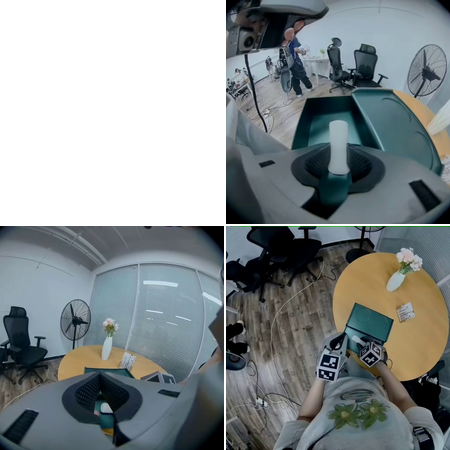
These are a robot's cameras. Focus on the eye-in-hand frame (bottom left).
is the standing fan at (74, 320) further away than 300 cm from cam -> Nope.
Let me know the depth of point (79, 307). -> 110.4 cm.
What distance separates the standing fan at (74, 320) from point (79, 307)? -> 26.9 cm.
